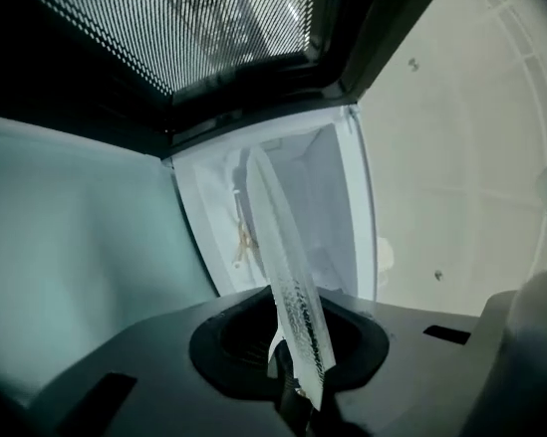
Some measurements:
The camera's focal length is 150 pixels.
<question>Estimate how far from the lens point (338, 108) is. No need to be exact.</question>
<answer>Around 5 inches</answer>
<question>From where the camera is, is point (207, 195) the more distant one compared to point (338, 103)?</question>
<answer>Yes</answer>
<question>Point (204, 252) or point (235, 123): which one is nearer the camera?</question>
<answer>Point (235, 123)</answer>
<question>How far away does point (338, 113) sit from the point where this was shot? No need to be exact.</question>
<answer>Around 5 inches</answer>
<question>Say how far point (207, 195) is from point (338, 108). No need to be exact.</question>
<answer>Around 8 inches</answer>
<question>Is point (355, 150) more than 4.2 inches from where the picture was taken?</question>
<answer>Yes</answer>
